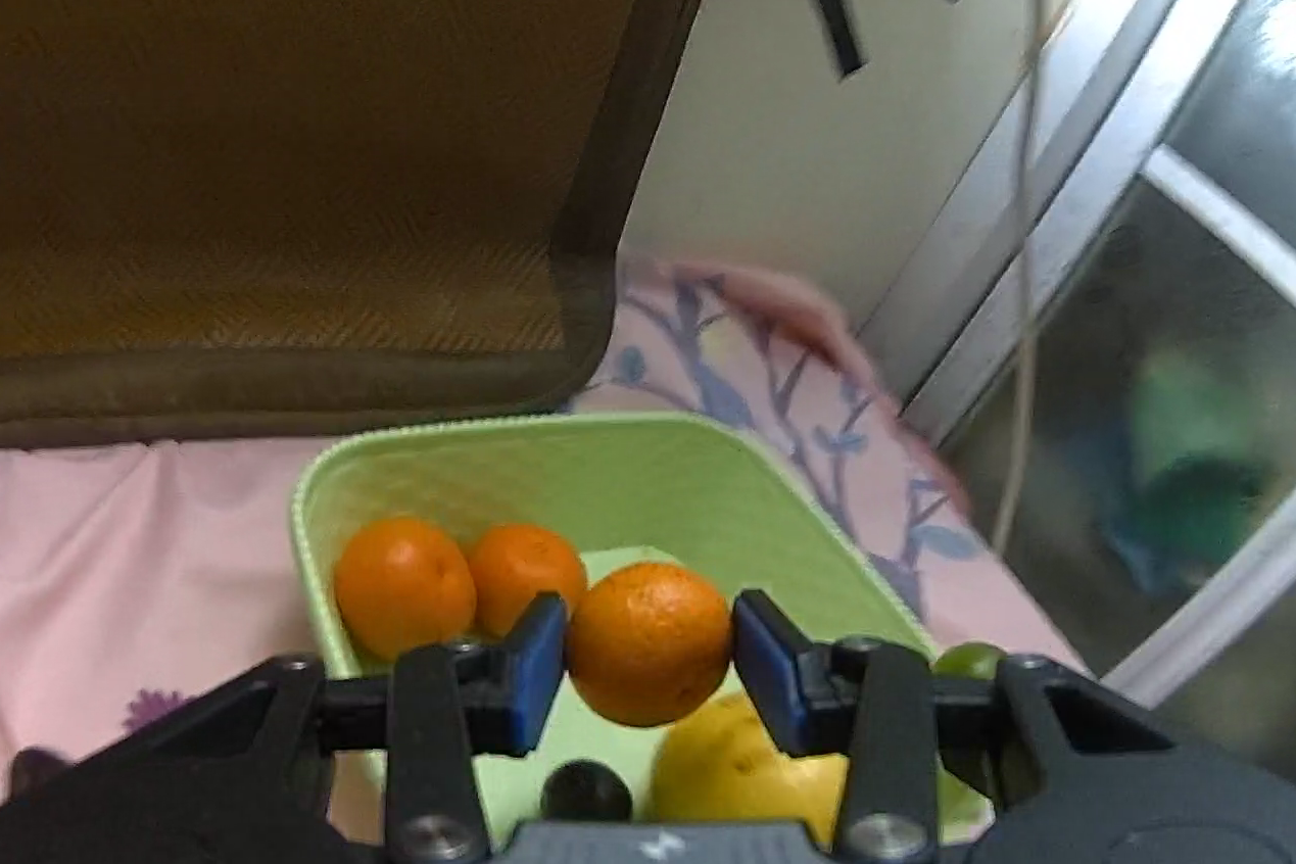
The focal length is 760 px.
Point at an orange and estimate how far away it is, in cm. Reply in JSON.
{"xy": [651, 635], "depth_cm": 12.9}
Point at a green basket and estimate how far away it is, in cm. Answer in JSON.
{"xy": [679, 488], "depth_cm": 27.8}
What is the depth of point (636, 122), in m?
0.32
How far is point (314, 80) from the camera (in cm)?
23.7
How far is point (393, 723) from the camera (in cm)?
7.9
